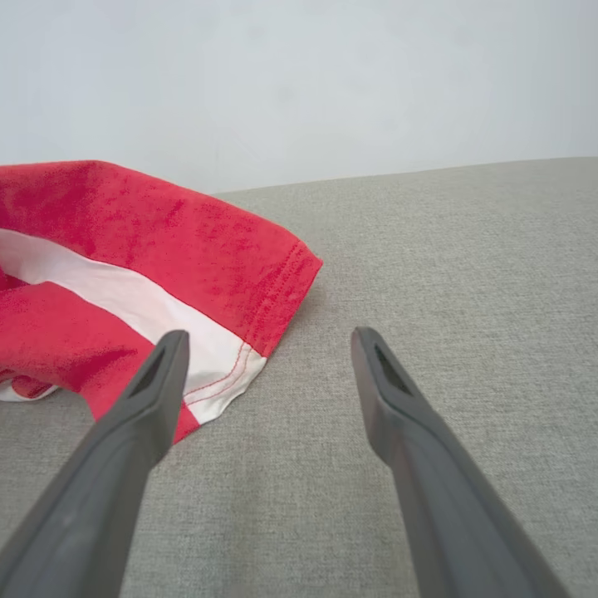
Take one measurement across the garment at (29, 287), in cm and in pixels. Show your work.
Physical size: about 12.1 cm
Opposite edges: (16, 400), (45, 164)
Apparent size = sqrt((45 - 16)^2 + (400 - 164)^2) = 238 px
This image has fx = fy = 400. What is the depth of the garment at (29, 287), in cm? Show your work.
Depth = focal length * physical size / apparent size = 400 * 12.1 / 238 = 20.3 cm
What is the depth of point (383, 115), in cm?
55.2
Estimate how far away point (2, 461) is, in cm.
19.0
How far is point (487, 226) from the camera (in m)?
0.290
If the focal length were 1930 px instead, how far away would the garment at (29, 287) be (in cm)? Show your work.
Depth = focal length * physical size / apparent size = 1930 * 12.1 / 238 = 98.1 cm
